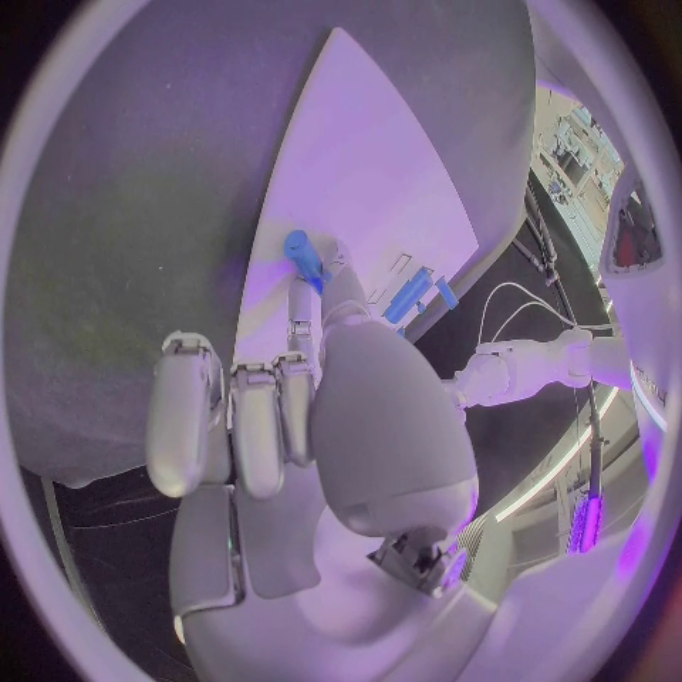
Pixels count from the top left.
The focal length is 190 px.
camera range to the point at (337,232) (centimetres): 11.1
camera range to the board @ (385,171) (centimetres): 9.0
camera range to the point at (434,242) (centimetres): 18.3
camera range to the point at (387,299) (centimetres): 19.1
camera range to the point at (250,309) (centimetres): 12.1
